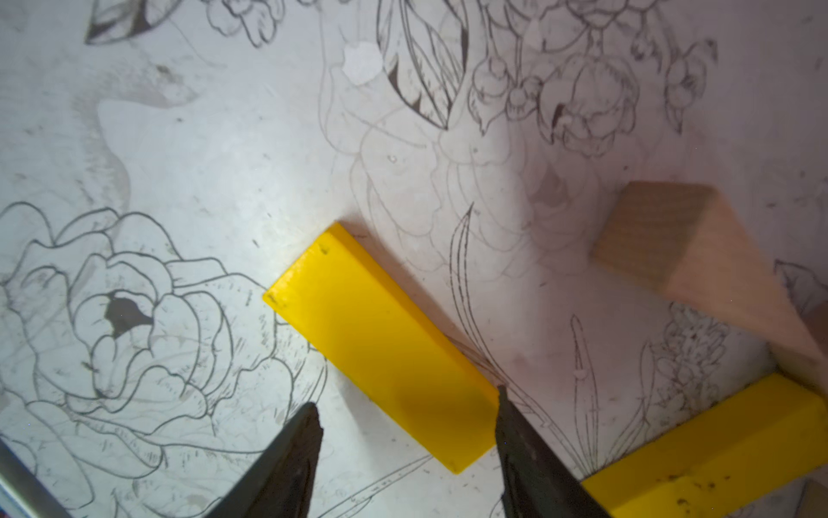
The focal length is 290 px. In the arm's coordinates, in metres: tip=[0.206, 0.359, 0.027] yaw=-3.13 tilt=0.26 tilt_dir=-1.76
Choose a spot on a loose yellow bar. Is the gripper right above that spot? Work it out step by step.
Loose yellow bar: pixel (359, 327)
Going straight down, the gripper lands at: (409, 412)
Gap right in the picture ≈ -0.016 m
Gap up in the picture ≈ 0.029 m
Picture right, in the arm's axes = (cos(yaw), sin(yaw)) = (cos(-3.13), sin(-3.13)) = (-1.000, -0.012)
Picture up, in the arm's axes = (-sin(yaw), cos(yaw)) = (0.012, -1.000)
Move = gap right × picture right + gap up × picture up = -0.016 × (-1.000, -0.012) + 0.029 × (0.012, -1.000) = (0.016, -0.029) m
Goal = tip + move = (0.206, 0.359) + (0.016, -0.029) = (0.222, 0.330) m
Distance to move = √(0.016² + (-0.029)²) = 0.033 m
Lined up (within 0.02 m)? 0.033 ≥ 0.02, so no
